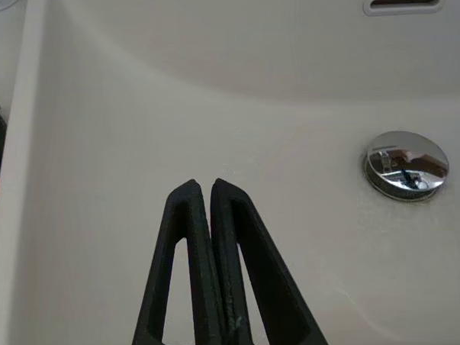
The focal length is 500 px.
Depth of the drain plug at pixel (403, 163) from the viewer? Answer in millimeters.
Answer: around 418 millimeters
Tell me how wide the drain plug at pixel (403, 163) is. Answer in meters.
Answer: around 0.07 meters
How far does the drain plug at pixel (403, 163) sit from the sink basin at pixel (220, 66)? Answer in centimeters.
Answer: around 18 centimeters
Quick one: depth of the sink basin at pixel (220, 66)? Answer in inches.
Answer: around 18 inches
